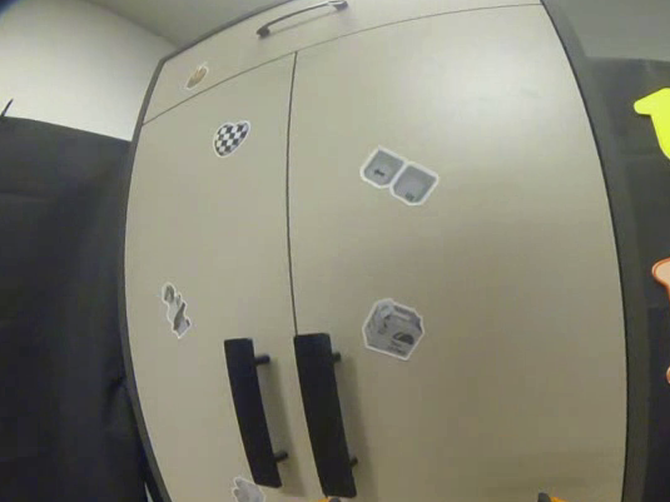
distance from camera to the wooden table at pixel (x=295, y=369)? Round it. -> There isn't a wooden table in this view.
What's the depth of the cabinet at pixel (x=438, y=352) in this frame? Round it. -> The z-distance from the camera to the cabinet at pixel (x=438, y=352) is 11 inches.
